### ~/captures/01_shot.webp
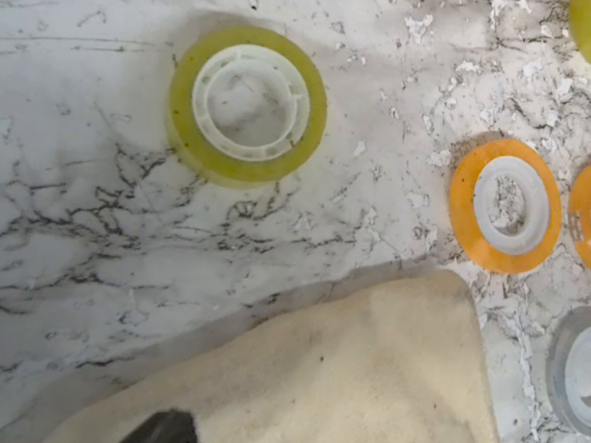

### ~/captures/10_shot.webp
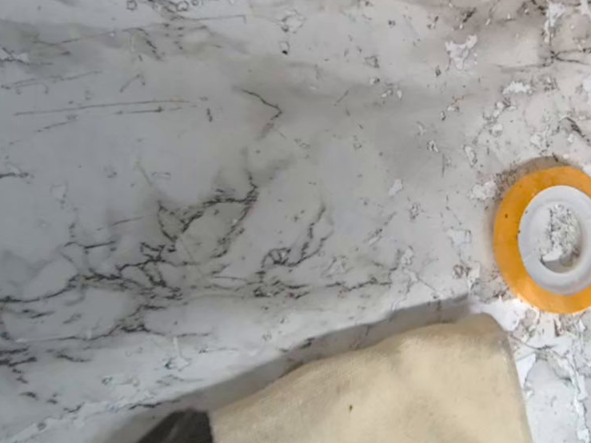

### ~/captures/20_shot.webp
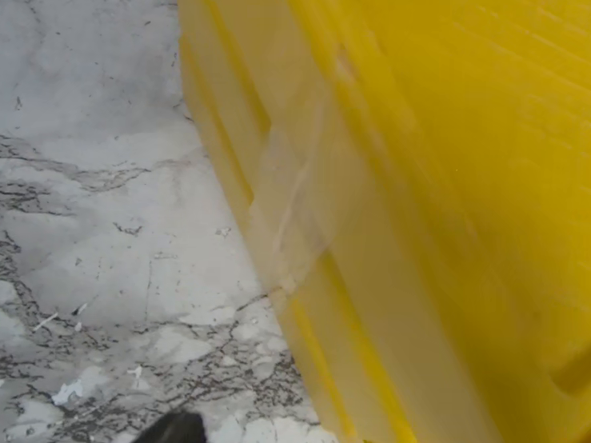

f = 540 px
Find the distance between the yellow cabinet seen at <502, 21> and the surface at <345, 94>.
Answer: 5.1 centimeters
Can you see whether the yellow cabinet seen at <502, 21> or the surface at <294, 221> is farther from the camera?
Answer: the surface at <294, 221>
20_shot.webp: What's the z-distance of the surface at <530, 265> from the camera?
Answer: 12.0 centimeters
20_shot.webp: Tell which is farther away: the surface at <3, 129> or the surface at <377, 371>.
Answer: the surface at <3, 129>
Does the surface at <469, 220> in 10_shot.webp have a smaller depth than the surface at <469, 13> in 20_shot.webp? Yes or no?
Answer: no
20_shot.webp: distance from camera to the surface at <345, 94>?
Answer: 12.5 centimeters
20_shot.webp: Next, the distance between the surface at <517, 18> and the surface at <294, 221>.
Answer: 10.5 centimeters
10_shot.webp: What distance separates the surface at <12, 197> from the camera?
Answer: 19.5 centimeters
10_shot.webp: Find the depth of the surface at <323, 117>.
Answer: 19.9 centimeters
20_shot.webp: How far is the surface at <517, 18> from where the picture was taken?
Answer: 13.6 centimeters
